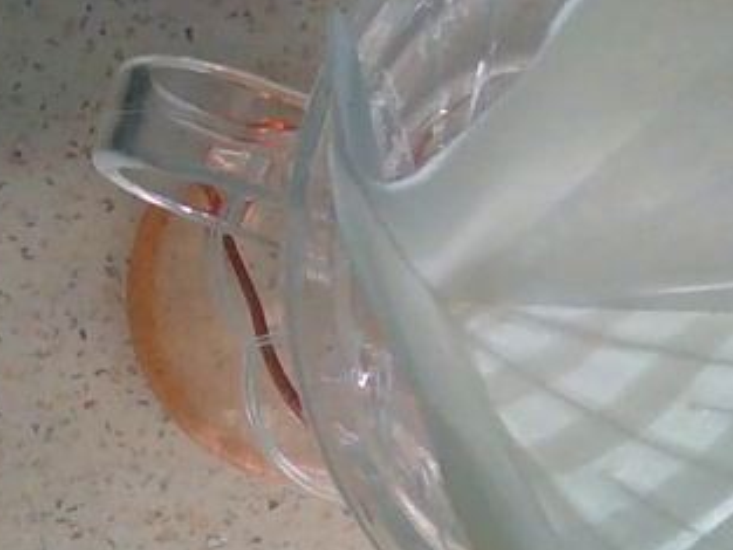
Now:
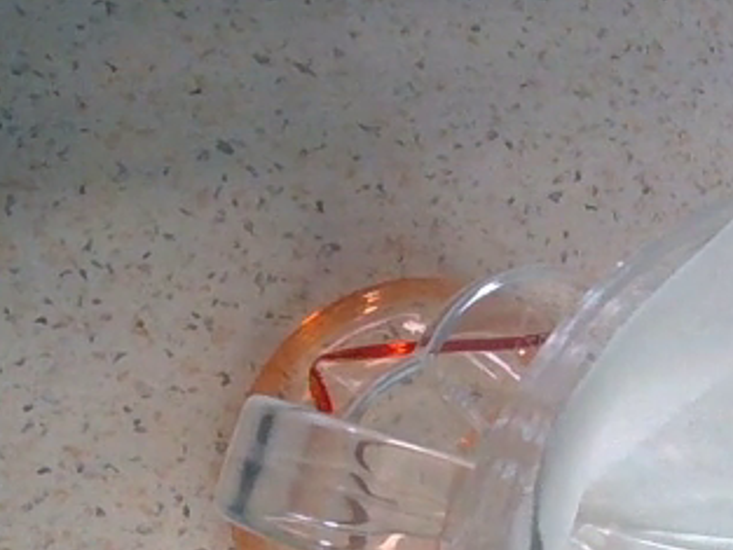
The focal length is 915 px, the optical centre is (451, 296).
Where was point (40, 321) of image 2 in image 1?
out of view
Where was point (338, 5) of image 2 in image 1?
out of view
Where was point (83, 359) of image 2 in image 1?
out of view
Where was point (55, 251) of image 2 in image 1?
out of view
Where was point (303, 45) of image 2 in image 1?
out of view
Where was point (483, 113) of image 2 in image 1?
out of view
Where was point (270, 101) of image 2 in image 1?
out of view
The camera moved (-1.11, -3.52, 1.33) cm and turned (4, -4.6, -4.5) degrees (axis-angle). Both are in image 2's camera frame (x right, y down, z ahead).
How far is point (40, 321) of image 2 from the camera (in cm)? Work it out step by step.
In image 1: out of view, so can't triangulate
Depth ≈ 22.4 cm
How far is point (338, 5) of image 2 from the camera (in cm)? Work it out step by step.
In image 1: out of view, so can't triangulate
Depth ≈ 25.4 cm
